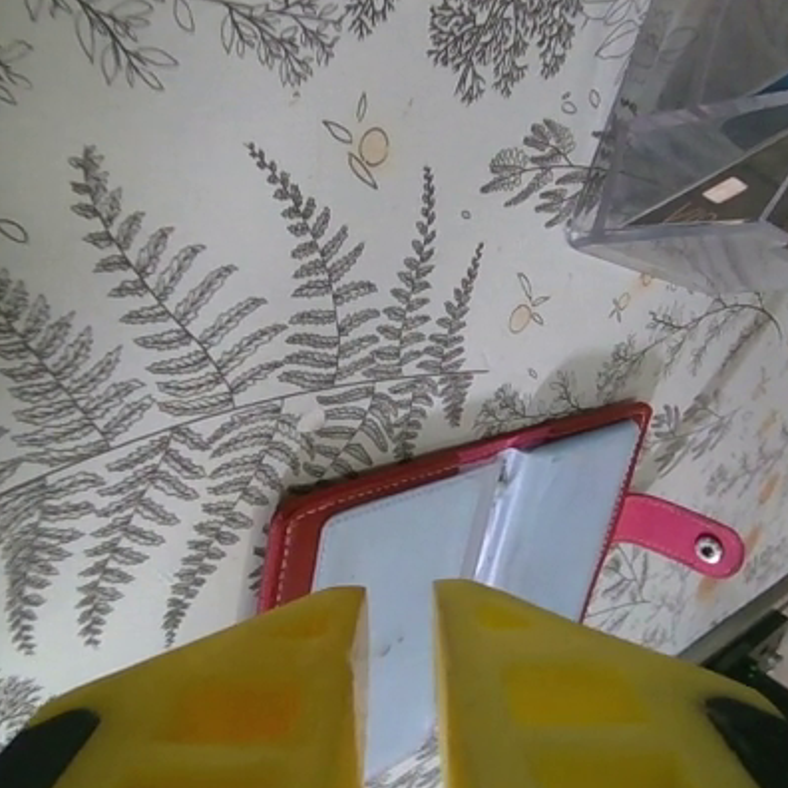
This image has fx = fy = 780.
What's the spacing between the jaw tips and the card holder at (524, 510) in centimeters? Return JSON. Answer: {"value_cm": 13.9}
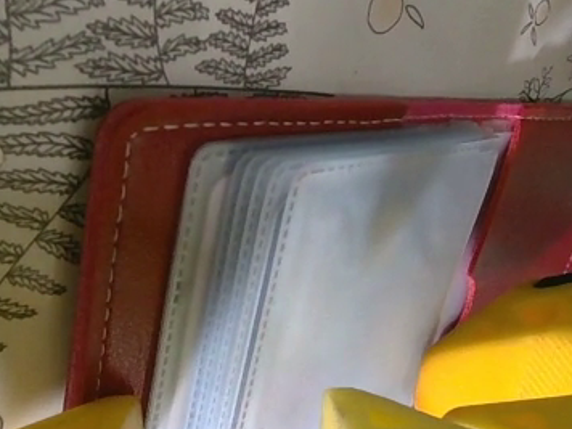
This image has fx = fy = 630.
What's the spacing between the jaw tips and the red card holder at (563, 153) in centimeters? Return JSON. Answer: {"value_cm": 10.9}
